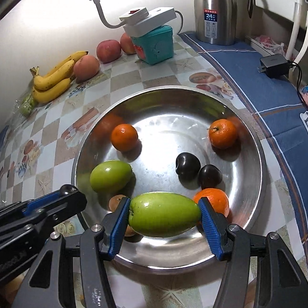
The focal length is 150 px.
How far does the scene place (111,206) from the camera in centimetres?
15.5

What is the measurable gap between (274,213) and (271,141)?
0.105 meters

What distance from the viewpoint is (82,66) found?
0.288m

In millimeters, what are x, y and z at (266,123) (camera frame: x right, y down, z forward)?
(177, -52, 176)

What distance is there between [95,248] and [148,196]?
5.2 centimetres

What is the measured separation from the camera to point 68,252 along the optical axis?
60mm

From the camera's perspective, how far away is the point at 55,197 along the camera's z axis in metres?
0.119

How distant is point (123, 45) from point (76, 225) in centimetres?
42.8

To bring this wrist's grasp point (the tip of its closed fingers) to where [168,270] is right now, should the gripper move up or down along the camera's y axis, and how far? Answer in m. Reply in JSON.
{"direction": "down", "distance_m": 0.063}

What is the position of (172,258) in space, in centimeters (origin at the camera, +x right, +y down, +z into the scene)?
(1.7, 10.6, 11.8)

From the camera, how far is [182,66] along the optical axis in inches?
10.57

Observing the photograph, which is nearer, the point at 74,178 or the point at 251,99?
the point at 74,178

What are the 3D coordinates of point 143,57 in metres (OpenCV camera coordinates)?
(-0.029, -0.227, 0.287)

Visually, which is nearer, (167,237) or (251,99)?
(167,237)

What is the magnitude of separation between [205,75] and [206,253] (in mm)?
288

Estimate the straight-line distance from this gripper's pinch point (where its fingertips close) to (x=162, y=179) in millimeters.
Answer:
51

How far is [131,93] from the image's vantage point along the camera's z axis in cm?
25.3

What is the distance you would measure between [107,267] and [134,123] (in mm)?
210

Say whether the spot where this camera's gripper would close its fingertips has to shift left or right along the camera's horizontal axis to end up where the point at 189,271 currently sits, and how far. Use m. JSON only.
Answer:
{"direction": "right", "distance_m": 0.022}

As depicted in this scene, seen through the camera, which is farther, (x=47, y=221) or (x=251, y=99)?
(x=251, y=99)

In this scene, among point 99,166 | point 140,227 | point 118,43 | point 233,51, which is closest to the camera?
point 140,227

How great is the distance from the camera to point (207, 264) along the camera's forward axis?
0.322 ft

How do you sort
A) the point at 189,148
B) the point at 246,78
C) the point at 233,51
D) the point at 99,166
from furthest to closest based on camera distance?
the point at 233,51 → the point at 246,78 → the point at 189,148 → the point at 99,166

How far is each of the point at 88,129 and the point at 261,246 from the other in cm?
23.0

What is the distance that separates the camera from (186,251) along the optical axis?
123 millimetres

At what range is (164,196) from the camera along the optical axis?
10.0 cm

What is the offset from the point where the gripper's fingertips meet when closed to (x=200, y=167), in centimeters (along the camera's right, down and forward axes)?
(4.3, -2.9, 3.2)
